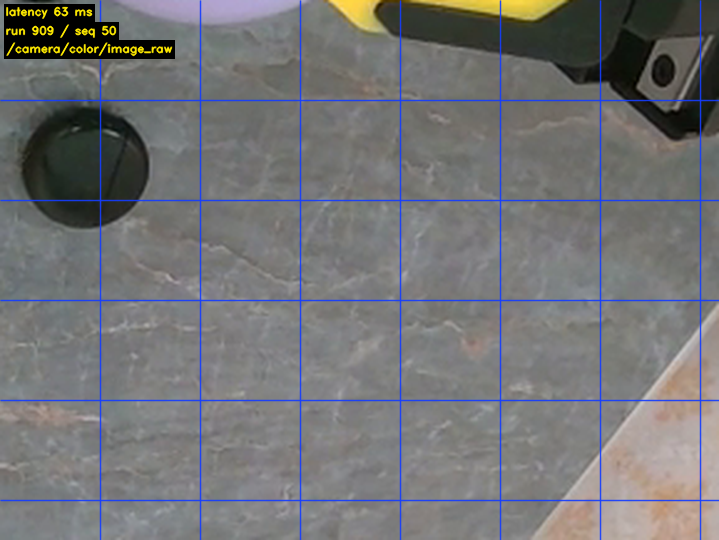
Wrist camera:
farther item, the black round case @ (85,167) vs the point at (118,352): The point at (118,352)
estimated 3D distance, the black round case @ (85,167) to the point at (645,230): 35.0 cm
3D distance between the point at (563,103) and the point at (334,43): 14.3 cm
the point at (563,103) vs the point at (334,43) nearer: The point at (334,43)
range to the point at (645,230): 59.0 cm
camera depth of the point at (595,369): 63.2 cm
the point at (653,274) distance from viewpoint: 61.5 cm
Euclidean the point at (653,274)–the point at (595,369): 7.1 cm
